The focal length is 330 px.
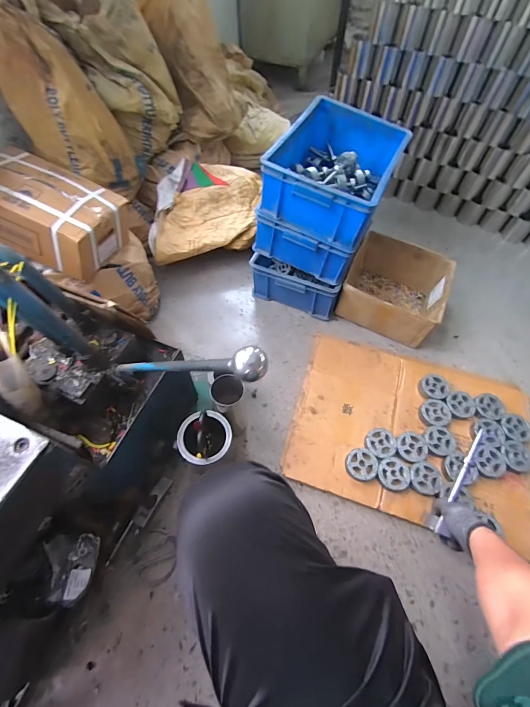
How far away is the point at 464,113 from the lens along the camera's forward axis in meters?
1.18

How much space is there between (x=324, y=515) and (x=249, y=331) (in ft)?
1.94

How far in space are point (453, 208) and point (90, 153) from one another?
1413mm

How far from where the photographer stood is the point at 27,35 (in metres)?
0.81

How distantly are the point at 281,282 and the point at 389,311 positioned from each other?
1.133 ft

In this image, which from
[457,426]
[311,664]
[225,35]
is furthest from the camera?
[225,35]

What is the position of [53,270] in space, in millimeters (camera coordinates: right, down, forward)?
(-589, -231, 927)

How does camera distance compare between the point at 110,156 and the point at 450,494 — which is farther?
the point at 110,156

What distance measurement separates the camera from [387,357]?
1.03m

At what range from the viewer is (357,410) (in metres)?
0.95

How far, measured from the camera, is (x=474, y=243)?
148.6 cm

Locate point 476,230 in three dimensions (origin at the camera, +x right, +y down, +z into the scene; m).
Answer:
(0.920, -0.534, 1.449)

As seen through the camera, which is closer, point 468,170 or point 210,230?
point 210,230

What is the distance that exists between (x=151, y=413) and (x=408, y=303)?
36.64 inches

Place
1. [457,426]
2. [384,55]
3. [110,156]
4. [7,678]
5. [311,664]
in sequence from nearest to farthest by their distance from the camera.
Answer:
[311,664]
[7,678]
[457,426]
[110,156]
[384,55]

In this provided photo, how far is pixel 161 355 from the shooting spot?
2.459 ft

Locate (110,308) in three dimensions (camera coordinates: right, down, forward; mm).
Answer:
(-282, -82, 605)

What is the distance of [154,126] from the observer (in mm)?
1179

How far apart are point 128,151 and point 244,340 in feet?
2.42

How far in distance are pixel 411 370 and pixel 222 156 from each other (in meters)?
1.21

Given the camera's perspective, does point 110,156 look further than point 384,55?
No

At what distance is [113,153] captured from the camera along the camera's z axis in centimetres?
103.7

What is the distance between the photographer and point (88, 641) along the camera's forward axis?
0.69 m
